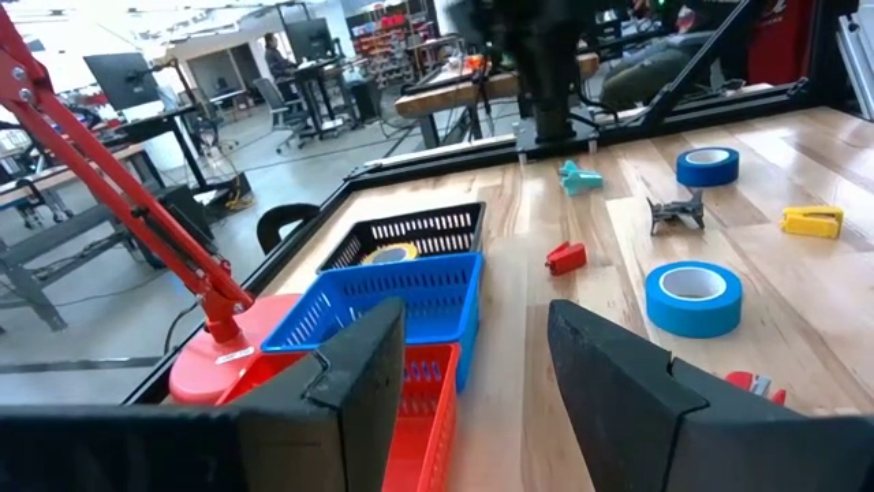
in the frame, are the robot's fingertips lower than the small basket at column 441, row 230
yes

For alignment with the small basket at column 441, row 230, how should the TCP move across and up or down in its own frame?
1.0 centimetres left and 9.0 centimetres down

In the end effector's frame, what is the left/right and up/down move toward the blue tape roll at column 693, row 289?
17.8 centimetres right and 8.4 centimetres down

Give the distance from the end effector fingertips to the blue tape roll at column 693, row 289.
about 28.3 centimetres

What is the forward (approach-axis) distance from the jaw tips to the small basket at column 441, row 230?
about 37.1 centimetres

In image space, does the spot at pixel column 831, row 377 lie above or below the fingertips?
below

